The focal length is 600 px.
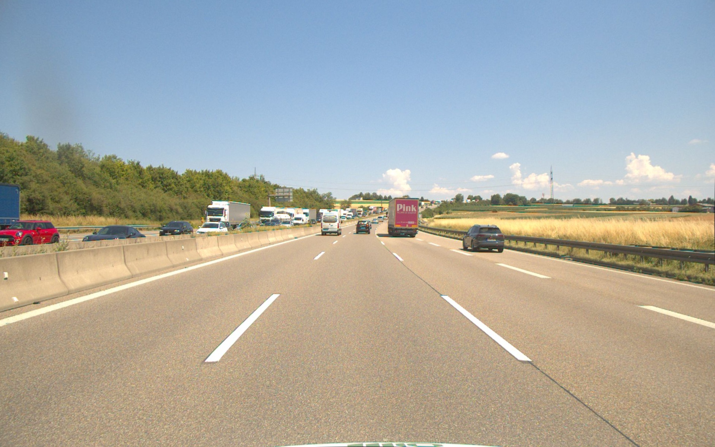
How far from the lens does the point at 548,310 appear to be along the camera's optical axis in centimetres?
1069

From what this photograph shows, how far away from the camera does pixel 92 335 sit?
7831 mm

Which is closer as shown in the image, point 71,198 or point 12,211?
point 12,211

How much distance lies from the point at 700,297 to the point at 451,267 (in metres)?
8.59

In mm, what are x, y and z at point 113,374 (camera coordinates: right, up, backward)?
(-2453, -1444, -5895)

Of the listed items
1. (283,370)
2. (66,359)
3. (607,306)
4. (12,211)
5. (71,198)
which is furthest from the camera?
(71,198)

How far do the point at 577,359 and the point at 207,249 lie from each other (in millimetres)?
19472

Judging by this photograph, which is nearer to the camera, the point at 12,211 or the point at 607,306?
the point at 607,306

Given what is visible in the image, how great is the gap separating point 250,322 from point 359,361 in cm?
302

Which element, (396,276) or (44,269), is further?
(396,276)

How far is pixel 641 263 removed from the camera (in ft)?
70.0

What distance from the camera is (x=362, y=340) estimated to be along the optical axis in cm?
777

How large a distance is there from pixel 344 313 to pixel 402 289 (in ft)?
12.4

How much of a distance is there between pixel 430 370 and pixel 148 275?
39.2ft

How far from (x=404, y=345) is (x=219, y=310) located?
13.3 ft

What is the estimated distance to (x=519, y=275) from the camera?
58.6 ft

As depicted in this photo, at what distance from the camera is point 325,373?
6108 millimetres

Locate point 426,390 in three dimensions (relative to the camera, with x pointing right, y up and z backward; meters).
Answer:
(0.59, -1.50, -5.57)

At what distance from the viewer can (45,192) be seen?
69.9 m

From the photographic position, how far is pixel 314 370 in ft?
20.5

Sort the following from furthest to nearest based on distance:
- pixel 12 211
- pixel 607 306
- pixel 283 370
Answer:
pixel 12 211, pixel 607 306, pixel 283 370

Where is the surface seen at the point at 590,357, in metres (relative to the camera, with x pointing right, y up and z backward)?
(2.63, -1.52, -6.98)

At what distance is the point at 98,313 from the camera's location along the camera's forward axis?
975 cm
